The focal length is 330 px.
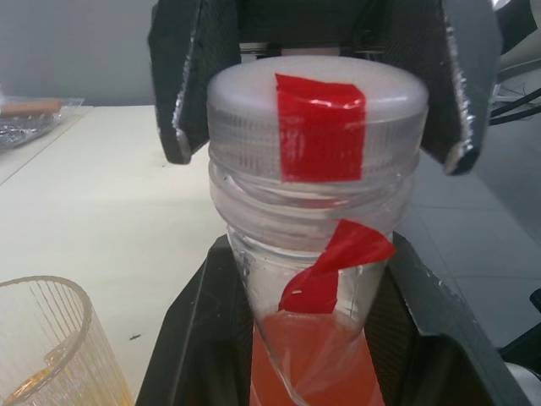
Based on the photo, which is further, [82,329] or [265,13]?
[82,329]

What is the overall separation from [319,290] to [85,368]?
119 millimetres

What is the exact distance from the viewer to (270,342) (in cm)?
7.2

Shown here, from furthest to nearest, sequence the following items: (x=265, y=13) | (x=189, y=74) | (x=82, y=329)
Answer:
(x=82, y=329), (x=265, y=13), (x=189, y=74)

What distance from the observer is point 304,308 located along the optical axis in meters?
0.06

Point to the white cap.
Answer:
[317, 101]

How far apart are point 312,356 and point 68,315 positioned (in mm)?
139

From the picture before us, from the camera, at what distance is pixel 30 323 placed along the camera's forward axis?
0.16 m

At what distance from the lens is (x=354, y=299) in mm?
66

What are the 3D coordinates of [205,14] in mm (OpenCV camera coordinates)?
(-12, -35, 61)

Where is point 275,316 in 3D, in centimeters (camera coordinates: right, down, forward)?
(0.1, 2.3, 6.7)

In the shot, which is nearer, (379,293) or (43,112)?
(379,293)

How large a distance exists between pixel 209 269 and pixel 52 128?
59.1cm

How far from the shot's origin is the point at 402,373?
6.1cm

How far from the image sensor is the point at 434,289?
6.1 cm

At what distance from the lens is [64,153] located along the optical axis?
18.34 inches

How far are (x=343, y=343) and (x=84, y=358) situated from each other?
111 millimetres

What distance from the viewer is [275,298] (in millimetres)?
65
